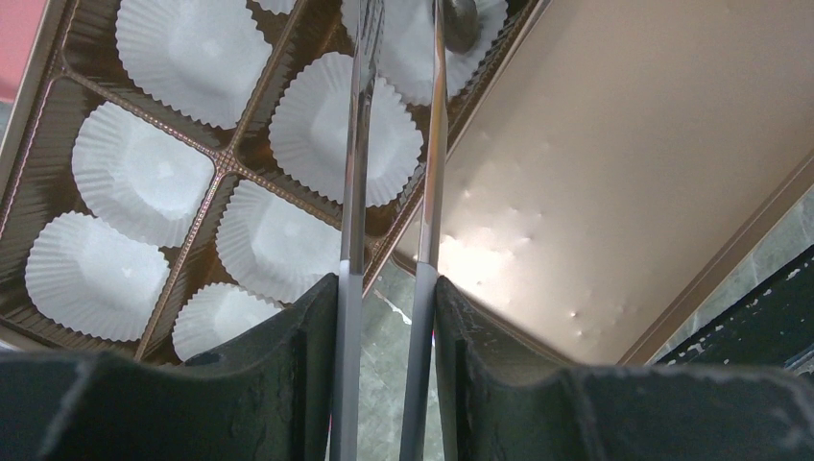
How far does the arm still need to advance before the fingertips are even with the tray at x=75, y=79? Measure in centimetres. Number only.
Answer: 11.2
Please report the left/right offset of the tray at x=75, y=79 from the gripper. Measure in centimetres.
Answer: 16.5 to the left
